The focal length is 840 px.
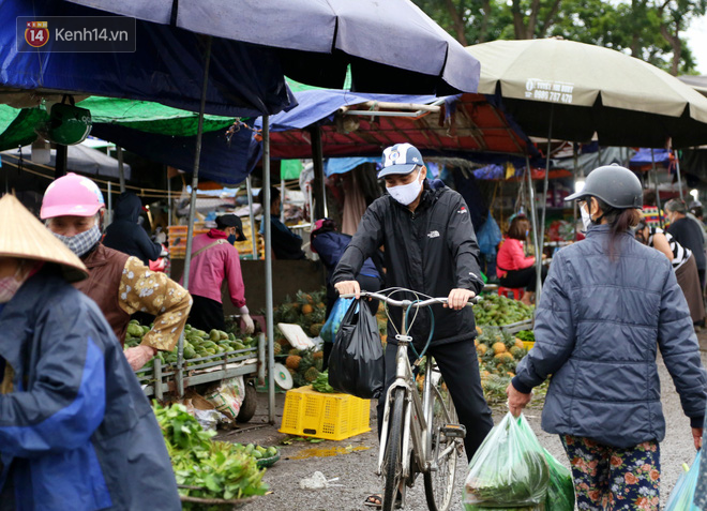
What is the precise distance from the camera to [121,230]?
25.6ft

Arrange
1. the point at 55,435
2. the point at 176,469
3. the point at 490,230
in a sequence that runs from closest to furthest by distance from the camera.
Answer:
the point at 55,435
the point at 176,469
the point at 490,230

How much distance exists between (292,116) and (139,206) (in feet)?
6.64

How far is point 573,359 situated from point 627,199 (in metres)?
0.71

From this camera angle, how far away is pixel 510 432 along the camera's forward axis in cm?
373

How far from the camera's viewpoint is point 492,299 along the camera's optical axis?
11961 mm

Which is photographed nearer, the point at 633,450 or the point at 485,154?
the point at 633,450

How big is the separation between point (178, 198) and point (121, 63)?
11.4 meters

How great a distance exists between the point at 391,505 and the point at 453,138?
27.7 ft

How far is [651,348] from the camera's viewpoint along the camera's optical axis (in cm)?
340

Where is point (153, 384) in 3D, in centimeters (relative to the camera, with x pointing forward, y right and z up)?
(631, -151, -97)

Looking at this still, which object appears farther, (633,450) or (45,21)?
(45,21)

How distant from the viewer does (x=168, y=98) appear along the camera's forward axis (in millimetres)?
6734

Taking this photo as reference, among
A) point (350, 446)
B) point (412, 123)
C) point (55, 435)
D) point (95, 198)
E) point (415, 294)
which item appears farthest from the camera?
point (412, 123)

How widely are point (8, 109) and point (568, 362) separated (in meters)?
6.77

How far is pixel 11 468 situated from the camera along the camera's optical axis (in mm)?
2324

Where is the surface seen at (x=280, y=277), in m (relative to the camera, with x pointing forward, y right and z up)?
(10.78, -0.95, -0.29)

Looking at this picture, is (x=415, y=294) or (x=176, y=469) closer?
(x=176, y=469)

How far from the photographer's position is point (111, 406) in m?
2.39

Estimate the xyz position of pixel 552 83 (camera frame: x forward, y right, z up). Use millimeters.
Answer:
(9297, 2212, 1920)

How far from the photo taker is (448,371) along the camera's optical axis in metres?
4.70

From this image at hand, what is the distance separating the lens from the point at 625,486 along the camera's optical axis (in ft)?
11.1

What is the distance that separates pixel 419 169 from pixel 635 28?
2479cm
